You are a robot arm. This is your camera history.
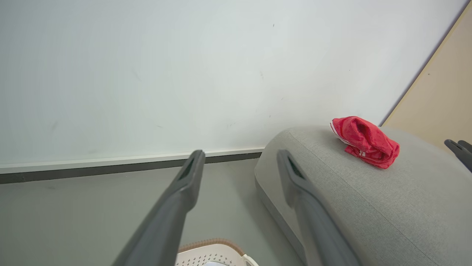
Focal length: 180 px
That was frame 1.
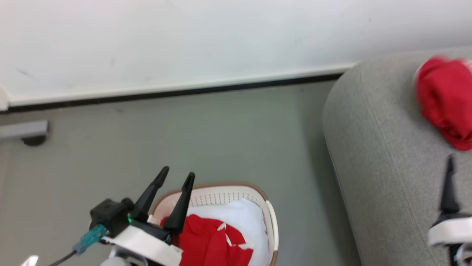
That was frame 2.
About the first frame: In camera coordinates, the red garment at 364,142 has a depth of 45.9 cm.
